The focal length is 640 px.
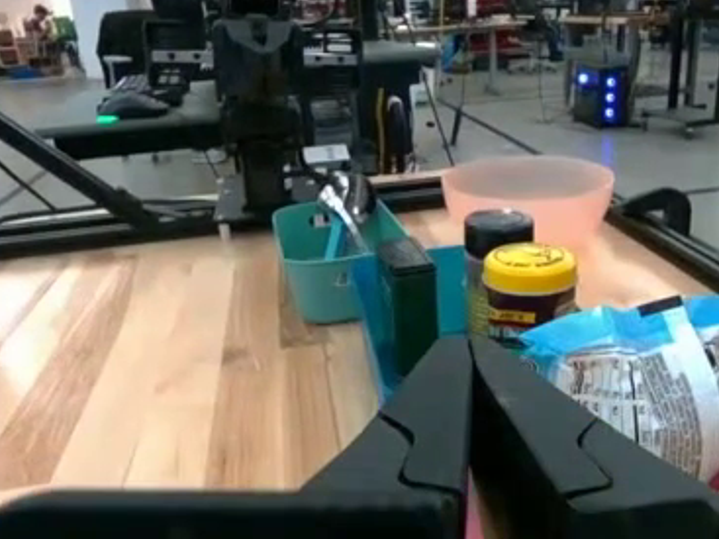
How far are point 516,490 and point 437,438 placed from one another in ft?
0.040

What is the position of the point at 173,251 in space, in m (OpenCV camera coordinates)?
(-0.200, -0.019, 0.711)

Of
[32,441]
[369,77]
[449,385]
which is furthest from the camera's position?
[369,77]

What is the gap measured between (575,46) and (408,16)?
1442 mm

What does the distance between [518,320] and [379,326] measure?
0.150m

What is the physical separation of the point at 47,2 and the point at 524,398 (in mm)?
5411

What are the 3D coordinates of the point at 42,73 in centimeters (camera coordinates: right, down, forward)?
(-231.5, -144.0, 483.5)

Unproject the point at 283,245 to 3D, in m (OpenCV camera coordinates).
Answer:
(-0.071, -0.023, 0.619)

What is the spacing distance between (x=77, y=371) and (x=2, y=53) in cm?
507.4

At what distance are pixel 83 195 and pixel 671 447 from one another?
2.436 ft

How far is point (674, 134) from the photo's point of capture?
4566 mm

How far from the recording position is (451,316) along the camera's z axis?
486mm

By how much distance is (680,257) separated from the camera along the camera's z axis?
56.1cm

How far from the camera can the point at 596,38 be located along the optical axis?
501.7 centimetres

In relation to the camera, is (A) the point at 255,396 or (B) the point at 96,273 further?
(B) the point at 96,273

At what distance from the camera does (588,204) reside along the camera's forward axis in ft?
1.907

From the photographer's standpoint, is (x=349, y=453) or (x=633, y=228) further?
(x=633, y=228)

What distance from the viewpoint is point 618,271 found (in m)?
0.558

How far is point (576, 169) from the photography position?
2.161ft

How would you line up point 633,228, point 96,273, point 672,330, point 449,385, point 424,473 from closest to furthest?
point 424,473
point 449,385
point 672,330
point 633,228
point 96,273

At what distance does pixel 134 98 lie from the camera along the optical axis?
3.801ft

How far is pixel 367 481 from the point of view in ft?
0.199

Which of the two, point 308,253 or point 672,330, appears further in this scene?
point 308,253
